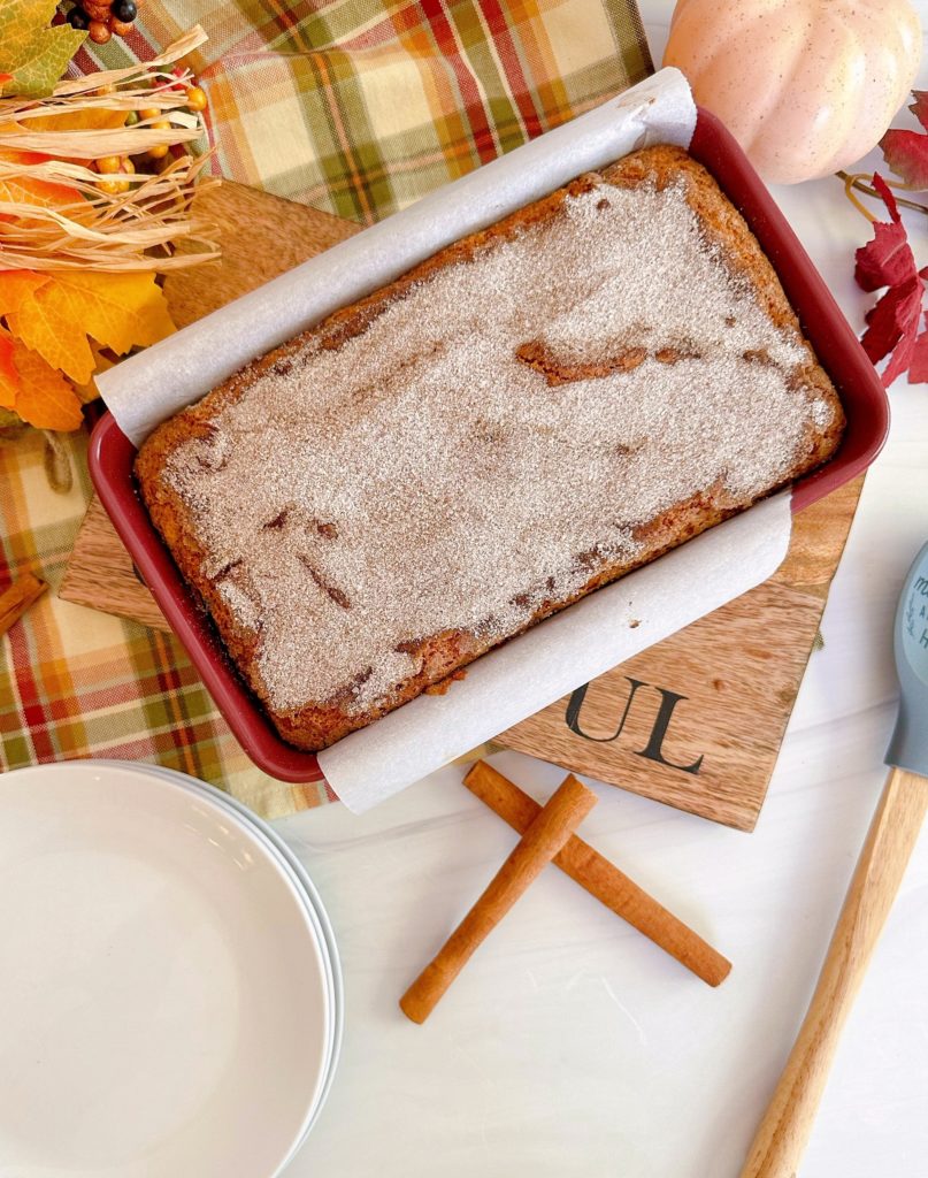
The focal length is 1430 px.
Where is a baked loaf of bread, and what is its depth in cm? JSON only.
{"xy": [489, 441], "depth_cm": 48.1}
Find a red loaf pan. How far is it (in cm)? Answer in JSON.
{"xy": [808, 488], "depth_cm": 47.9}
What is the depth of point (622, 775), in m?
0.549
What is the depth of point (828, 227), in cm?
56.4
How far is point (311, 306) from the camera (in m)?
0.497
